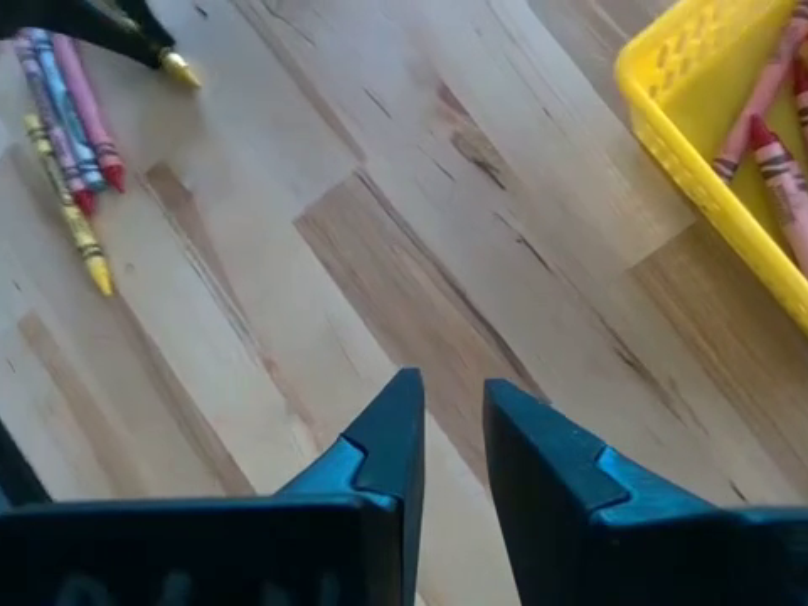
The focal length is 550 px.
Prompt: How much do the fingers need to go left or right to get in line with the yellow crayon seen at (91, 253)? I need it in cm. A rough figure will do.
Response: Left by 16 cm.

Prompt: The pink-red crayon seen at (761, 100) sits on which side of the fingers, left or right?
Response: Right.

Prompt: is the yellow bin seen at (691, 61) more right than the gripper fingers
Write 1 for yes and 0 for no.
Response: 1

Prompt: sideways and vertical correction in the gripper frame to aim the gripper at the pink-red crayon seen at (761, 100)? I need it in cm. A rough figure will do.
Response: Right by 11 cm and up by 6 cm.

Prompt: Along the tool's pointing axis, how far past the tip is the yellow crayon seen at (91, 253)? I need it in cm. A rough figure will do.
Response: 15 cm.

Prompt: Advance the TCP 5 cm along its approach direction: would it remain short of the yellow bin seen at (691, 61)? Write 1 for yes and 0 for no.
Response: 1

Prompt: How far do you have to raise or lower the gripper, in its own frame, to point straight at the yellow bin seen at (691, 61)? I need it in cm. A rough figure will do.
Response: Up by 7 cm.

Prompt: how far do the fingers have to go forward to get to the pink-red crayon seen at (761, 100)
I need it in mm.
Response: 113 mm.

